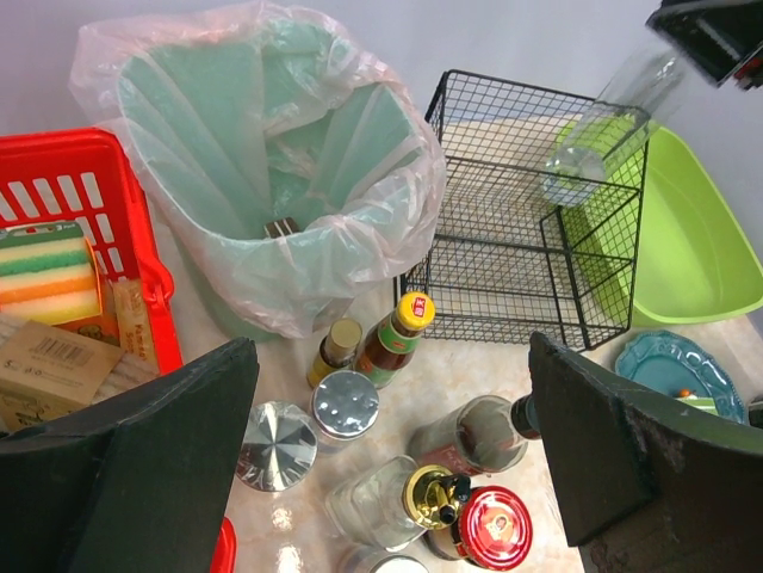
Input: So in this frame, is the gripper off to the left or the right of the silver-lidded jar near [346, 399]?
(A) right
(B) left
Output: A
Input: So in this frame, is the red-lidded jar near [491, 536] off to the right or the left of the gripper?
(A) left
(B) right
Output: B
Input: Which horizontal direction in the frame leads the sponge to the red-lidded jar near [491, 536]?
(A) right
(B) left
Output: A
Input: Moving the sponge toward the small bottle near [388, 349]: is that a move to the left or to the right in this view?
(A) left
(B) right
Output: B
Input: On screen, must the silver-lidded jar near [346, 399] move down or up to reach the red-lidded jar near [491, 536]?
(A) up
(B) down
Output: B
